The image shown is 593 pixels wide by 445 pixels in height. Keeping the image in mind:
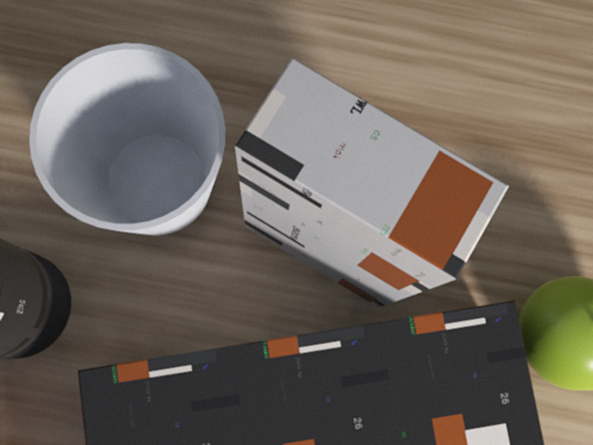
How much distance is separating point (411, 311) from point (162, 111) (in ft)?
0.591

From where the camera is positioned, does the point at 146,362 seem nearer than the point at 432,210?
No

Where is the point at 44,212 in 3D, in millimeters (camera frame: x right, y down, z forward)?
(-146, -6, 431)

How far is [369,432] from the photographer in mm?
356

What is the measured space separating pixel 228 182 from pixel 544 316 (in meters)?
0.191

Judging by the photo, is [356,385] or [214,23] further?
[214,23]

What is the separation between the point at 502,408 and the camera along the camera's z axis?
1.185ft

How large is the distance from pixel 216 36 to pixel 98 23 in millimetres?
71

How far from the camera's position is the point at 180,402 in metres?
0.354

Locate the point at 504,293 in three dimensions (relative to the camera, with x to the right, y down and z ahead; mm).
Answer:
(121, 41, 435)

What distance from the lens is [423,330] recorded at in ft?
1.200

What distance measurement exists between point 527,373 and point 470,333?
0.110 ft

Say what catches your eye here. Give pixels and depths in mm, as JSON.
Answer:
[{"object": "box", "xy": [359, 190], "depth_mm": 260}]

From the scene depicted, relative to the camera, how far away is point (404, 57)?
18.00 inches

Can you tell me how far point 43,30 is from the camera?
0.449m

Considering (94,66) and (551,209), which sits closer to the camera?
(94,66)

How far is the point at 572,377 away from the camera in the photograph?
384mm

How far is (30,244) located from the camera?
427mm
